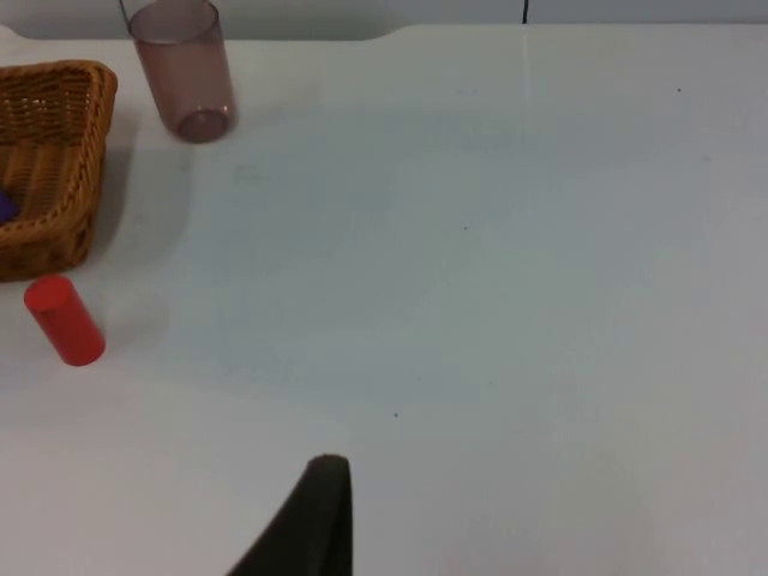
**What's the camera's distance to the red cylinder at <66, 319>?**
Somewhere near 43.0 centimetres.

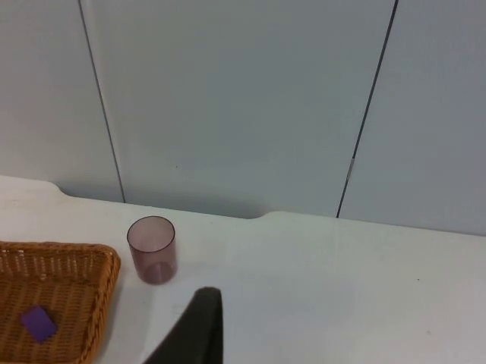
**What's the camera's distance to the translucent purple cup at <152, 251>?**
Somewhere near 63.9 centimetres.

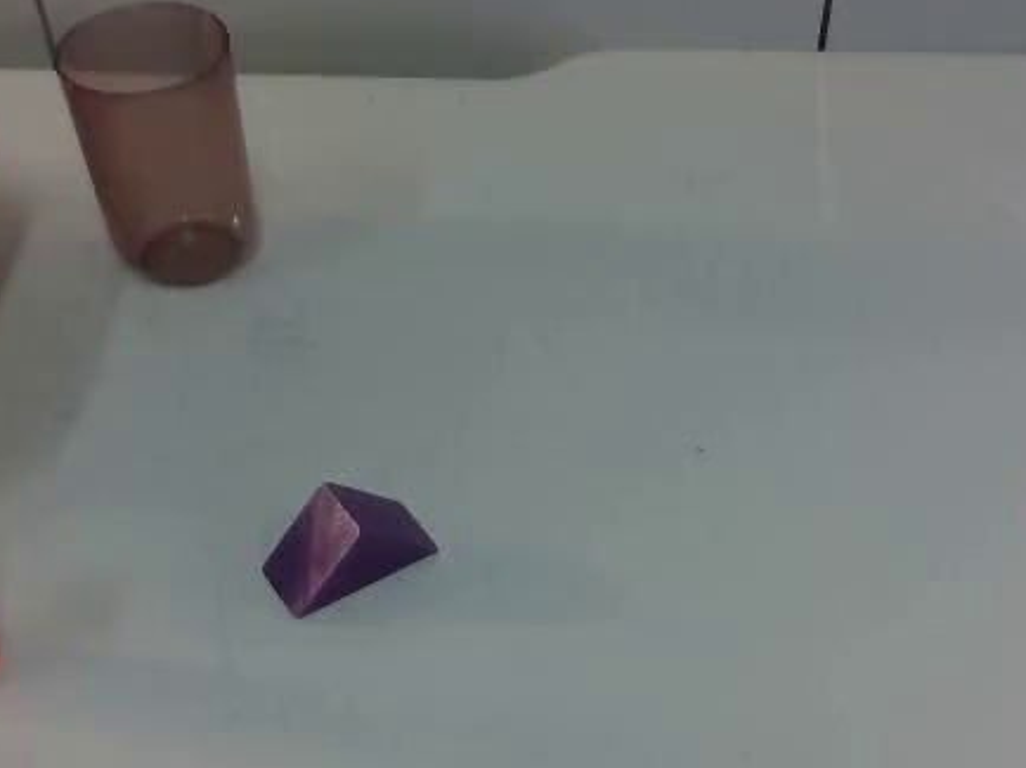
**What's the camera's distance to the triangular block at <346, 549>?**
Somewhere near 48.3 centimetres.

